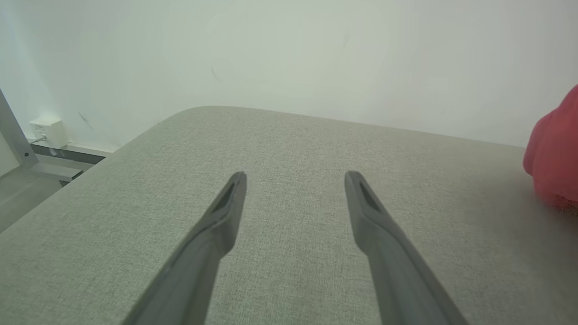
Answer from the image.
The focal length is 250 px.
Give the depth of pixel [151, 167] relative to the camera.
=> Roughly 309 mm.
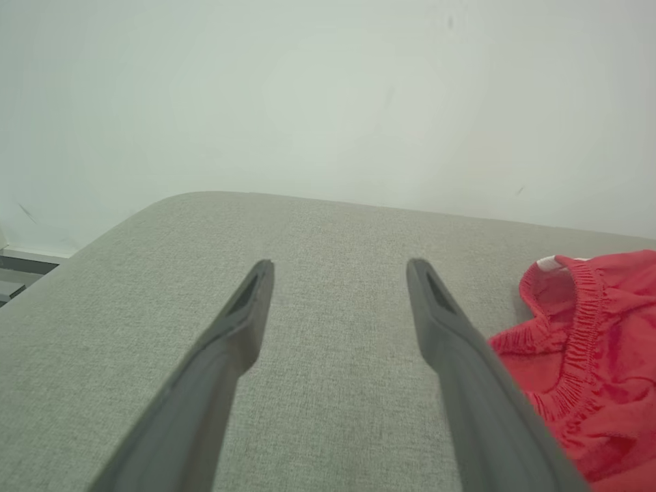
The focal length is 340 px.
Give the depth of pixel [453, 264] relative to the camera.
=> Roughly 325 mm.
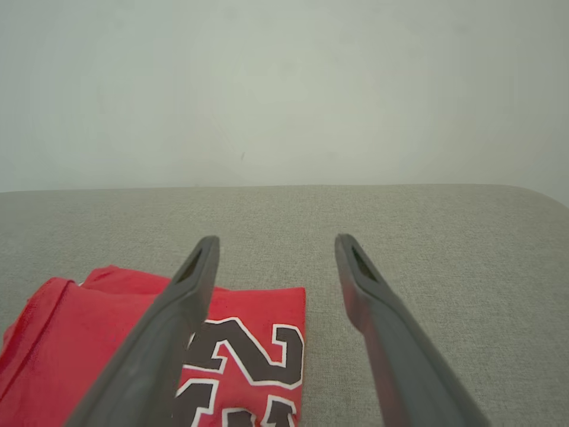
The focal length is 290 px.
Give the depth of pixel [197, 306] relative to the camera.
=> Roughly 83 mm.
